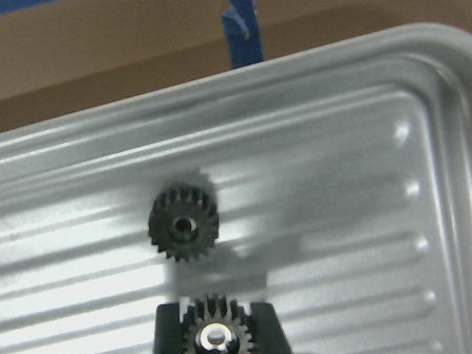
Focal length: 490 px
<question>Which horizontal direction does the ribbed metal tray near (1, 269) take toward the small black toothed bearing gear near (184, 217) in this image, right or left?</question>
<answer>right</answer>
<question>Does the small black toothed bearing gear measure over 0.039 m across? Reply YES or NO.</question>
<answer>NO</answer>
